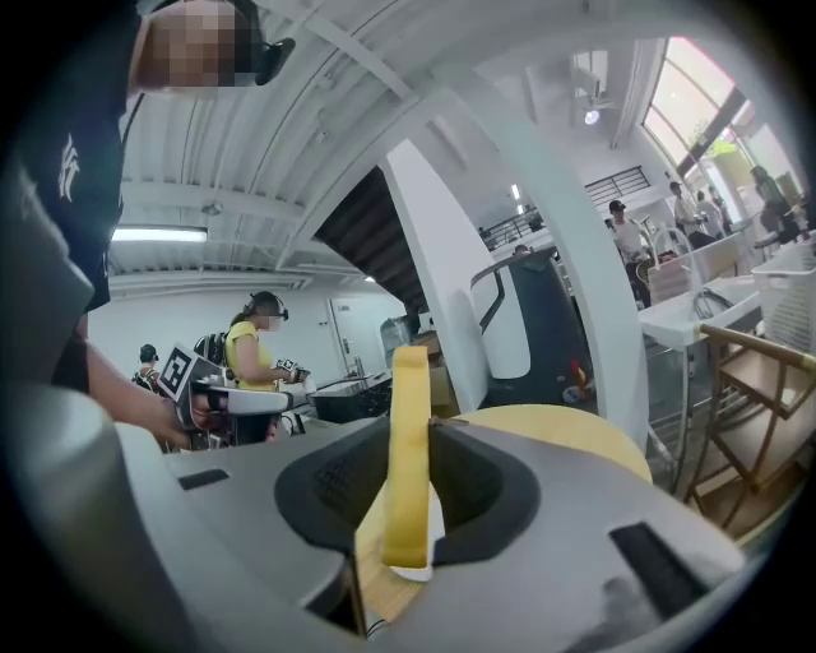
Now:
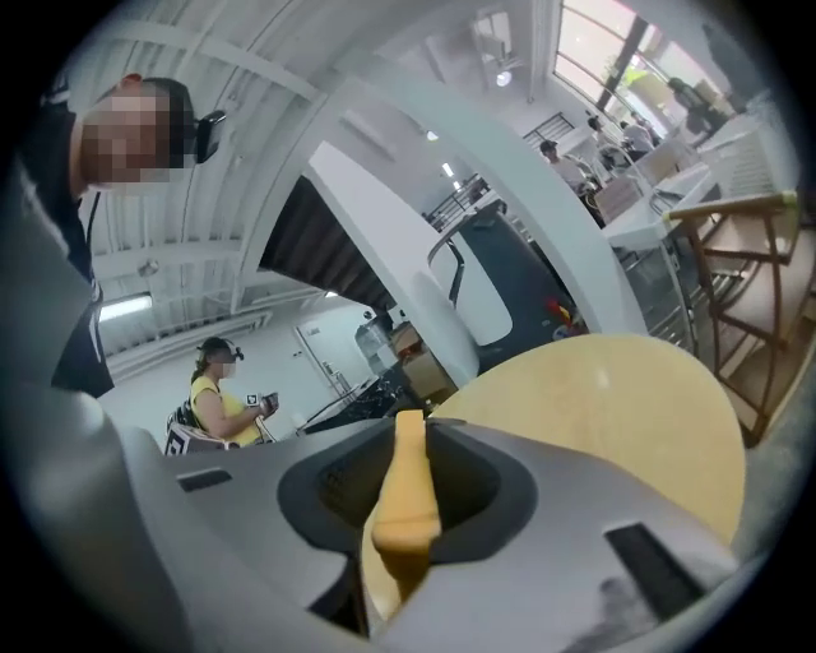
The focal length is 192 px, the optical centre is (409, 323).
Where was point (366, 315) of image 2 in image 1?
[397, 311]
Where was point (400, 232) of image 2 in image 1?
[453, 245]
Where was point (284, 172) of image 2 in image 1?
[362, 159]
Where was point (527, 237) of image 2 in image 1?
[569, 291]
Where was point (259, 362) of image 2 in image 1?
[286, 321]
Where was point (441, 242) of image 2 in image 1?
[488, 270]
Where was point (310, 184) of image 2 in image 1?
[382, 176]
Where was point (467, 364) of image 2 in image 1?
[475, 391]
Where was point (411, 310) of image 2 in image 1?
[440, 322]
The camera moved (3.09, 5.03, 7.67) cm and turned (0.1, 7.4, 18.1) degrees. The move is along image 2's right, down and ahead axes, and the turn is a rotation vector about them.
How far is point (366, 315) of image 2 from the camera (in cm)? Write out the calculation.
Match in image 1: (397, 311)
Lens distortion: small
With the camera's turn undone = (397, 311) rotated by (-0.1, -7.4, -18.1) degrees = (369, 319)
Disparity in y = 319 − 315 = 4 px, too small to triangulate
Depth by eye ≈ 481.2 cm
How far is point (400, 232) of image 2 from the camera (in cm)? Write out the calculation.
Match in image 1: (453, 245)
Lens distortion: small
With the camera's turn undone = (453, 245) rotated by (-0.1, -7.4, -18.1) degrees = (402, 241)
Disparity in y = 241 − 232 = 9 px, too small to triangulate
Depth by eye ≈ 186.3 cm
